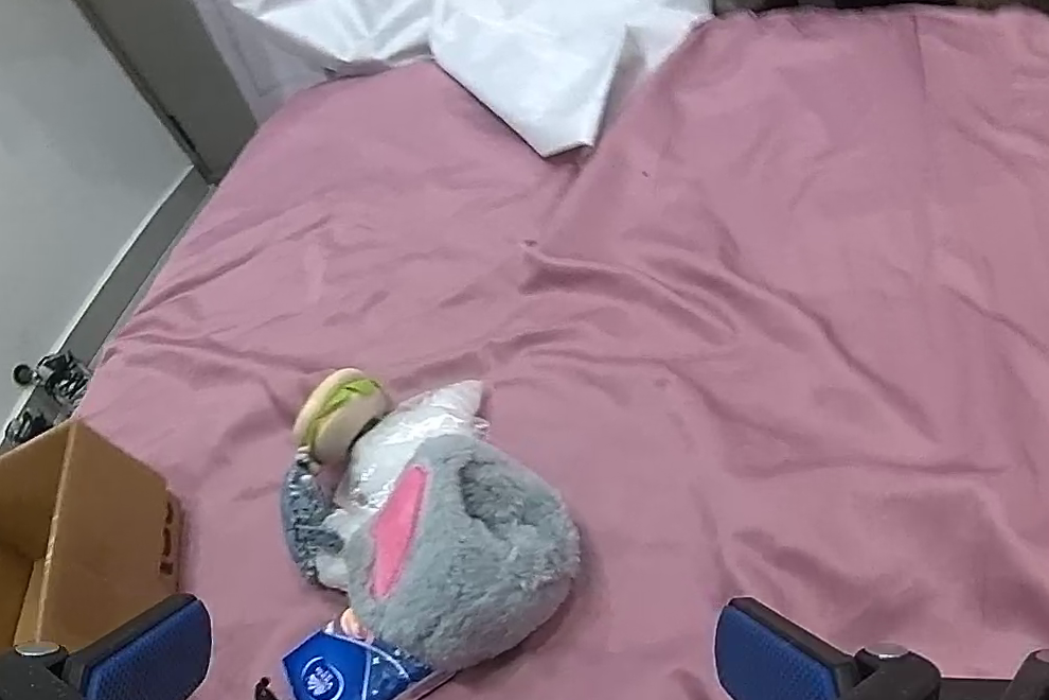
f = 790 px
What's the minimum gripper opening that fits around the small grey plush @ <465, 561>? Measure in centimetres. It measures about 7.4 centimetres.
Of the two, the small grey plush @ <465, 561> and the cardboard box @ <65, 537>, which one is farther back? My answer is the cardboard box.
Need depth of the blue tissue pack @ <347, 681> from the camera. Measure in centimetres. The depth is 32.1 centimetres.
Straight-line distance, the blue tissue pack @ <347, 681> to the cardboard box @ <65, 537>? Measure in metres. Approximately 0.158 metres.
